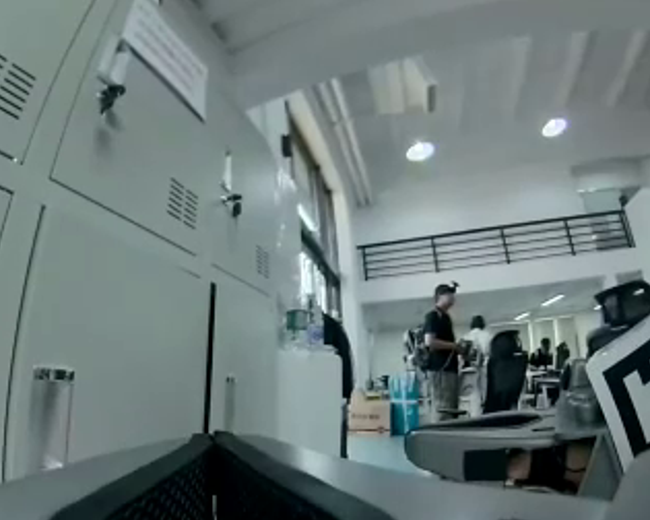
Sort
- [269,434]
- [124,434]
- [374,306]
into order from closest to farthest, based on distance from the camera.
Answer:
[124,434]
[269,434]
[374,306]

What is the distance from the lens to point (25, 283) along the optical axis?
175 mm

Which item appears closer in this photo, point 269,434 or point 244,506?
point 244,506

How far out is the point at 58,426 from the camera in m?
0.178

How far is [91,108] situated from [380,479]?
41.0cm

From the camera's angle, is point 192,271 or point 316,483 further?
point 192,271

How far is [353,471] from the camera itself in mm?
83

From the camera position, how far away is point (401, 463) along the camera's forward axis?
9.190 feet

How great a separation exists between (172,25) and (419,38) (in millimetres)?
1341

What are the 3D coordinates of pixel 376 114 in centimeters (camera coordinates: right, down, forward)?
(90.0, -225.8, 497.8)

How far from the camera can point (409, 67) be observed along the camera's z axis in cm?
416.9

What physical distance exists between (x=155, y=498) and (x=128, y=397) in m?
0.280

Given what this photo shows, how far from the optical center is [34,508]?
36mm

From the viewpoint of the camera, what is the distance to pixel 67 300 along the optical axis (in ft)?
0.699

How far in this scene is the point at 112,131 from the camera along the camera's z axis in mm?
300

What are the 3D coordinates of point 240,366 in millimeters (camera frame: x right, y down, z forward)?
(-139, 187, 515)

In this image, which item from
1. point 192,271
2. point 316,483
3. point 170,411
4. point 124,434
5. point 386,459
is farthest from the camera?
point 386,459

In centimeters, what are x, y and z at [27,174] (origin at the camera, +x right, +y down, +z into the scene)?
(-25.2, -8.5, 18.7)

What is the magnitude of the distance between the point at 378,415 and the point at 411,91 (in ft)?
14.755

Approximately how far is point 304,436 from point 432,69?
15.947 ft

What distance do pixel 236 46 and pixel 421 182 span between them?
544.4cm

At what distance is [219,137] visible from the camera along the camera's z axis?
57.9 cm
